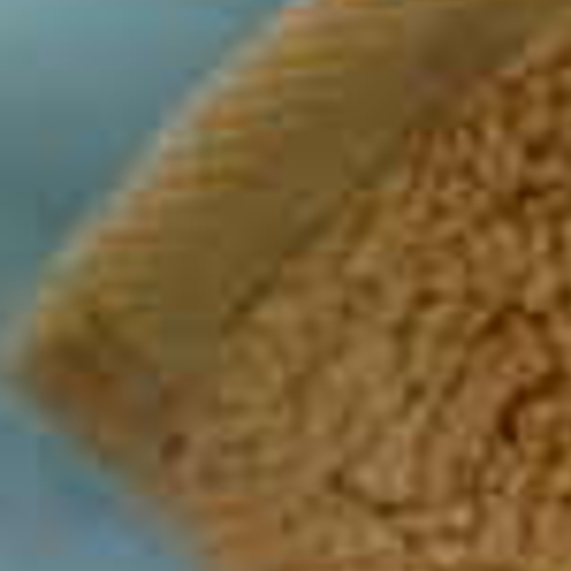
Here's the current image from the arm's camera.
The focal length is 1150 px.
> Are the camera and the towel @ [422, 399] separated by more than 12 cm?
No.
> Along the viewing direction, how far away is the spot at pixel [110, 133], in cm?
8.1 cm.
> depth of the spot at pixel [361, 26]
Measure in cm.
7.2 cm.
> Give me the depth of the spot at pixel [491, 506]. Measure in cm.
8.5 cm.
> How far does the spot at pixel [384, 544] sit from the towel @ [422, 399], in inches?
0.5 in.
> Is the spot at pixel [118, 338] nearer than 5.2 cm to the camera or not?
No.
